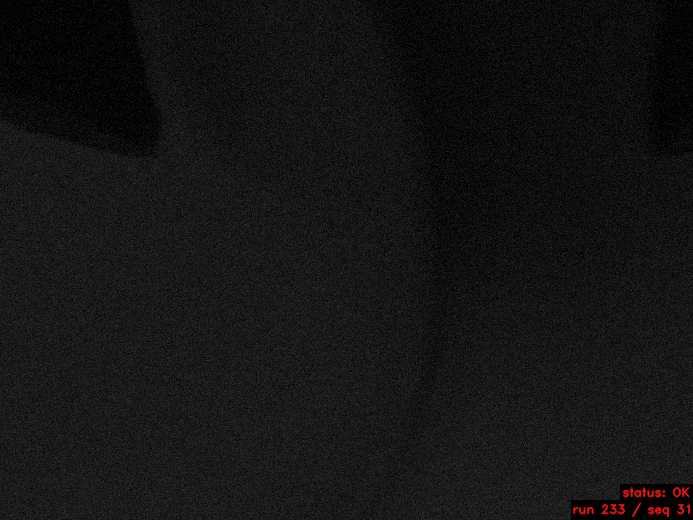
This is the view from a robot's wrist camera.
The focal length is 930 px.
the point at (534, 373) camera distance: 130mm
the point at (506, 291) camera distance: 126mm
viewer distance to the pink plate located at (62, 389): 166mm
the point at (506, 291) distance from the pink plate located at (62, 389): 82mm
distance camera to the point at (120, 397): 162mm
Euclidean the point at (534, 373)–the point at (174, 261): 56mm
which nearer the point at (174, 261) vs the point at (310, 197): The point at (310, 197)
